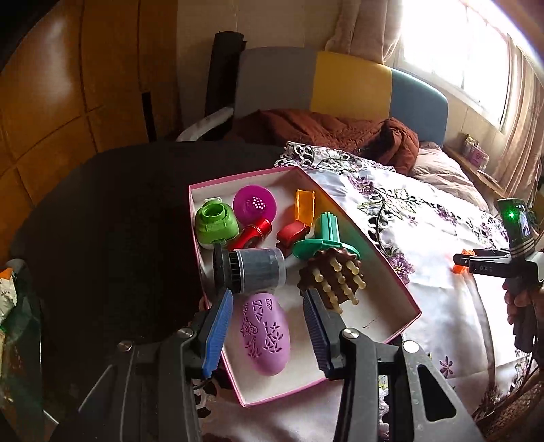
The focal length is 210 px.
Prompt: At what distance from the camera does the pink box near [391, 277] appear (meters)? Roughly is fine. Just the number.
Response: 0.20

Prompt: At what distance from the camera does the surface at [287, 230] appear (meters)? Roughly is fine. Just the number.
Response: 0.23

Prompt: At what distance from the camera does the surface at [308, 132] appear (meters)? Roughly is fine. Just the number.
Response: 0.66

Prompt: At what distance from the camera does the surface at [436, 254] appear (meters)? Roughly is fine. Just the number.
Response: 0.26

